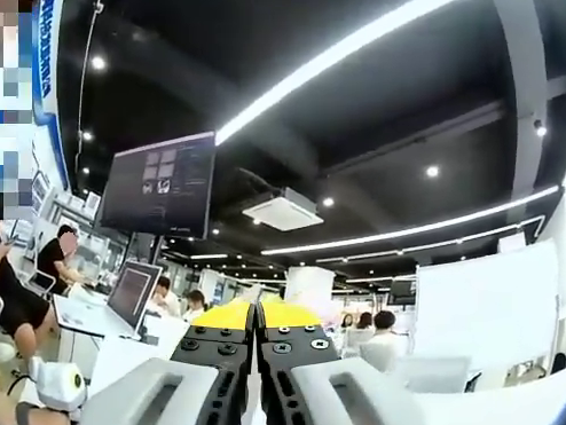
Of the spot at (91, 83) and the spot at (61, 150), nearest the camera position is the spot at (91, 83).
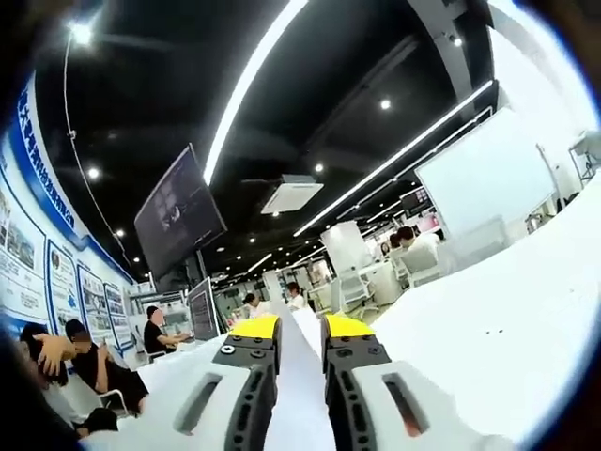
Of the spot at (263, 219) and the spot at (373, 294), nearest the camera position is the spot at (373, 294).
